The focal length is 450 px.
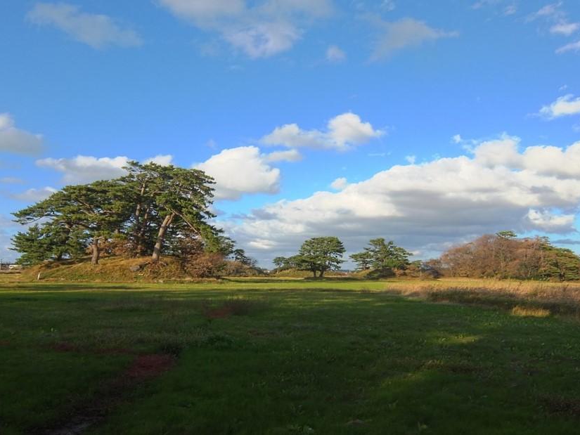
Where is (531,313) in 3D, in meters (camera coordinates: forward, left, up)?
(27.40, -14.48, -5.80)

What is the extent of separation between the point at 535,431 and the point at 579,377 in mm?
4955

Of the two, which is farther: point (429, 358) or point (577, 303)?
point (577, 303)

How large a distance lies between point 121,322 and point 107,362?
25.7 feet

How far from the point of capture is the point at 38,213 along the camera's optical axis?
219 feet

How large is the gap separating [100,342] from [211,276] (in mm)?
54865

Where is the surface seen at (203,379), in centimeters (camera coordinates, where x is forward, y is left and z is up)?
(1028, 201, -377)

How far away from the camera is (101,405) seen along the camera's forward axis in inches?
347

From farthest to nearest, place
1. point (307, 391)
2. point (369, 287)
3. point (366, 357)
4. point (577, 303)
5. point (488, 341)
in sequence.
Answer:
point (369, 287)
point (577, 303)
point (488, 341)
point (366, 357)
point (307, 391)

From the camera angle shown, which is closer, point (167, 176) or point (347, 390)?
point (347, 390)

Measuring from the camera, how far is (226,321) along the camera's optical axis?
20450 mm

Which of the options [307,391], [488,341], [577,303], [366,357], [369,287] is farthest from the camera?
[369,287]

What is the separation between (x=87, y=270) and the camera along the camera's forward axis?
6358cm

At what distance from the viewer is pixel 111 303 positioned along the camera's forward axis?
26864 mm

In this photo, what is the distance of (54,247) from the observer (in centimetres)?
6525

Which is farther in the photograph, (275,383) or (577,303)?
(577,303)

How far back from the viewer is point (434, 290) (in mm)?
40185

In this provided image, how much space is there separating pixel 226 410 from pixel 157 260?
201 ft

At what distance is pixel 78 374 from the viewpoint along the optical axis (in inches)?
408

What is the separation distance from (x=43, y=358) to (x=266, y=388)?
642cm

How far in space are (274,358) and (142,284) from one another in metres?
44.6

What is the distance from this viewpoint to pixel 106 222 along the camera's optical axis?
64.4 m

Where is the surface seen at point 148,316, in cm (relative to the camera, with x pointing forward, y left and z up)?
(2151, 690, -484)
